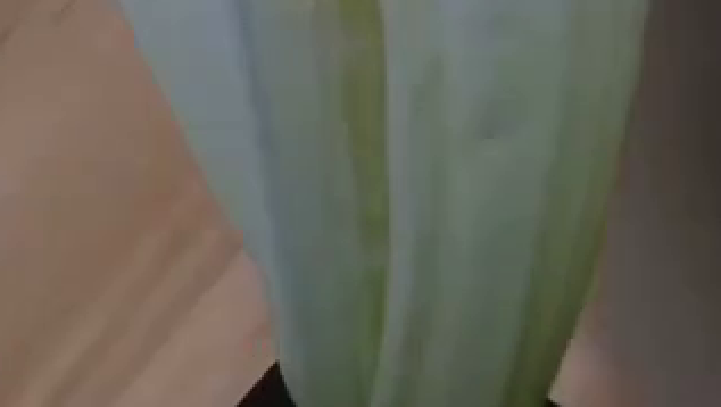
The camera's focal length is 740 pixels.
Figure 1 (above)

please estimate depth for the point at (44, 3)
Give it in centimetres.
21.4 cm
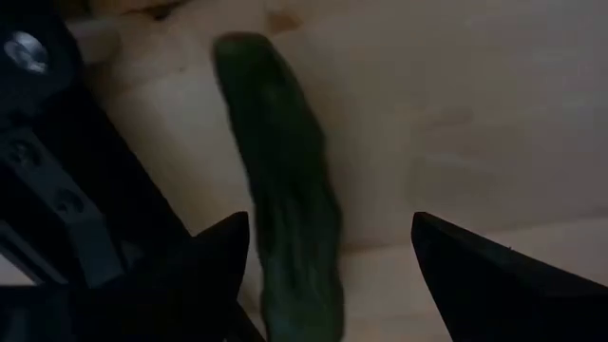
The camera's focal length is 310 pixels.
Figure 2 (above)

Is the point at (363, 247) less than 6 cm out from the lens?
no
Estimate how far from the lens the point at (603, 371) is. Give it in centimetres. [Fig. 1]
24.2 cm
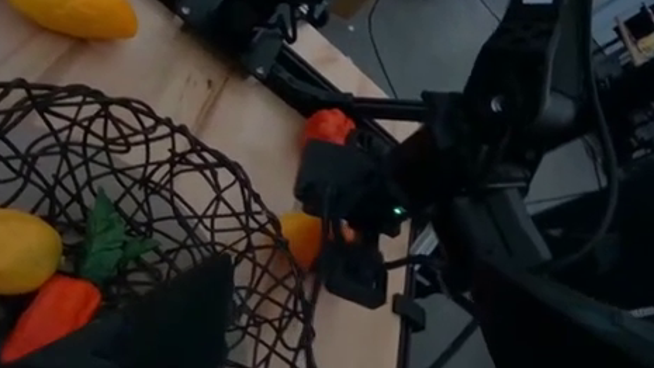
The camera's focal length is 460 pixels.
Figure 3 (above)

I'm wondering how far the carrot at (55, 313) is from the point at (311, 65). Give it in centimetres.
49.4 cm
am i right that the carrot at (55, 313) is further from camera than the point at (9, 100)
no
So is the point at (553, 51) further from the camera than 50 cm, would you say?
no
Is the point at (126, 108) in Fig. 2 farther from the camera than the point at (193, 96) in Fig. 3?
no
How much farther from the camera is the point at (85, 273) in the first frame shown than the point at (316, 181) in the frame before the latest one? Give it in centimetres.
11.9 cm
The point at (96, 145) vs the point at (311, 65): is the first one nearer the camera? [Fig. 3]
yes
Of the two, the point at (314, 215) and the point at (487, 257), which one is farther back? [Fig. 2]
the point at (314, 215)
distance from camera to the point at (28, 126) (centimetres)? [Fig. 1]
21.8 cm
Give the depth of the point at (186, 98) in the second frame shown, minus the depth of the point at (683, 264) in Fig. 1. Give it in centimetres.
-13.5 cm
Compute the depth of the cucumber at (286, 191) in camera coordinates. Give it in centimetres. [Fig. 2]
10.4 cm
